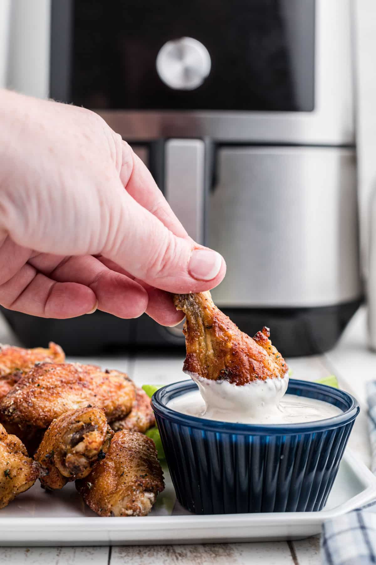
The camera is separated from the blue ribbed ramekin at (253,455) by 437 millimeters.
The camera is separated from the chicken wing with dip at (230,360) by 467 millimeters.
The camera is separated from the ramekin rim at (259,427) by 432 millimeters.
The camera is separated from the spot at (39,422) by 490 millimeters.
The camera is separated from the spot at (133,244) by 459 millimeters.
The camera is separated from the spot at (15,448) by 466 millimeters.
